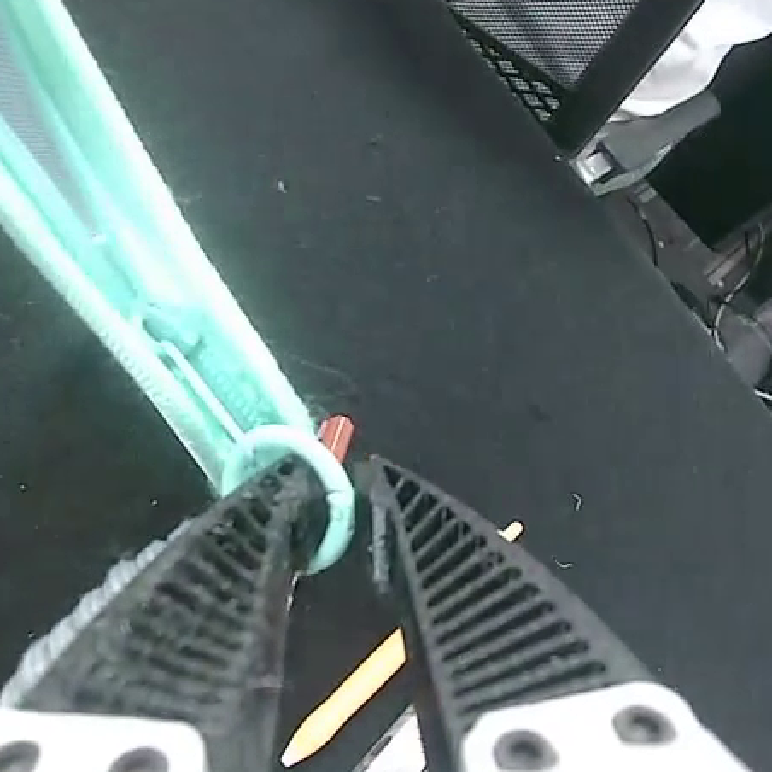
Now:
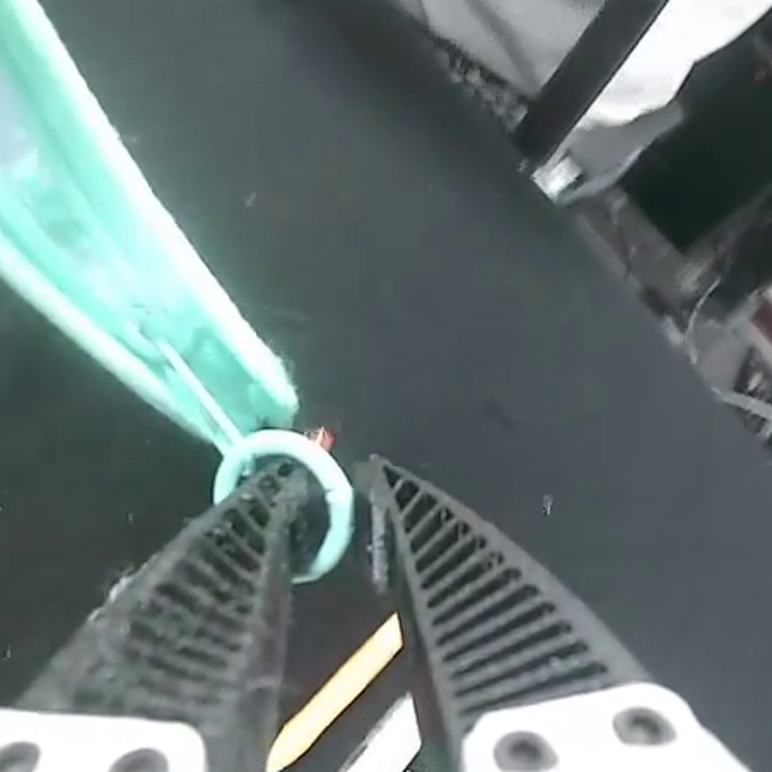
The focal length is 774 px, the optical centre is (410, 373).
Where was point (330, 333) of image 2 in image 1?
[356, 326]
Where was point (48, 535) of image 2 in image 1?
[78, 522]
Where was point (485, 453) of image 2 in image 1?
[511, 448]
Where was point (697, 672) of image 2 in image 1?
[723, 671]
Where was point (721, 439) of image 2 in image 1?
[750, 437]
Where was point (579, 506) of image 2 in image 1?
[605, 502]
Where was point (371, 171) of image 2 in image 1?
[399, 164]
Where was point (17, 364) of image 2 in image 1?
[49, 353]
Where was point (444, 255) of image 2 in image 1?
[471, 248]
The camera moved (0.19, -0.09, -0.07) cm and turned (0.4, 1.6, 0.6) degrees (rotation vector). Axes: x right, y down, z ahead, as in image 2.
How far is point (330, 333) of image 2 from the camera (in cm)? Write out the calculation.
In image 1: (356, 326)
Lens distortion: small
With the camera's turn undone = (356, 326) rotated by (-0.4, -1.6, -0.6) degrees = (334, 332)
Parallax in x = 334 - 330 = 4 px, too small to triangulate
Depth by eye: about 38.2 cm
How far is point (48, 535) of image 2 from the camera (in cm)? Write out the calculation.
In image 1: (78, 522)
Lens distortion: small
With the camera's turn undone = (78, 522) rotated by (-0.4, -1.6, -0.6) degrees = (53, 533)
Parallax in x = 53 - 48 = 5 px, too small to triangulate
Depth by eye: about 29.1 cm
